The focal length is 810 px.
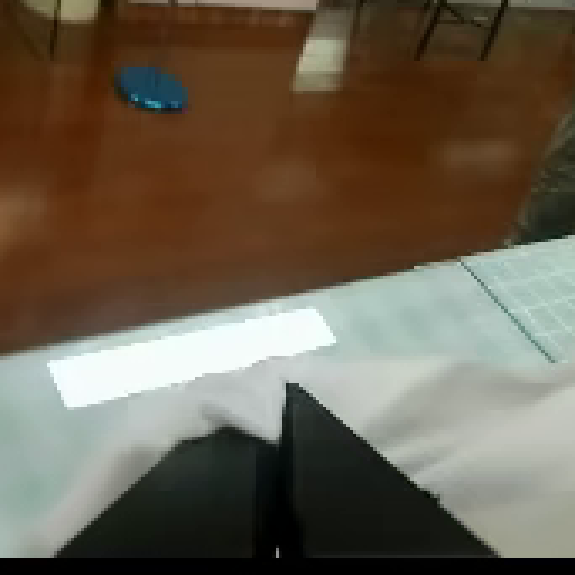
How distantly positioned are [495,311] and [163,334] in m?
0.487

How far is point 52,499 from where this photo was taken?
0.718 metres

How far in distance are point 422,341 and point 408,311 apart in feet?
0.183

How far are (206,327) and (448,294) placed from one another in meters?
0.373

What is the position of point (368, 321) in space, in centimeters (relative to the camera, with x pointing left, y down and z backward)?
(-10.4, 4.3, -103.8)

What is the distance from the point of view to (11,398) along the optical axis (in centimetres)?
77.5

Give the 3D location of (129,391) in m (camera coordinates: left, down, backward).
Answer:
(0.163, 0.108, -0.835)

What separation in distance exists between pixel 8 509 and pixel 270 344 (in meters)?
0.358

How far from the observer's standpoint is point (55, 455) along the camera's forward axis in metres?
0.749

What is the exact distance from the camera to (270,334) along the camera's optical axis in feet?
3.159

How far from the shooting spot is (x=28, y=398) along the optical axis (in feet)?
2.563

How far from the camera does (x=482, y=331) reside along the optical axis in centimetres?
108.5

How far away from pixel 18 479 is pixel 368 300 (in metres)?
0.514

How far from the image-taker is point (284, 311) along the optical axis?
99.9 centimetres

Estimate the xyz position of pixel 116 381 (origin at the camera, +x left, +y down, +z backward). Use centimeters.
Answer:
(17.8, 9.8, -83.9)

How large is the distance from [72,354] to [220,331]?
0.175m

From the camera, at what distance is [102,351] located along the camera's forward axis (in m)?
0.861

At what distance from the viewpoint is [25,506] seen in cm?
70.5
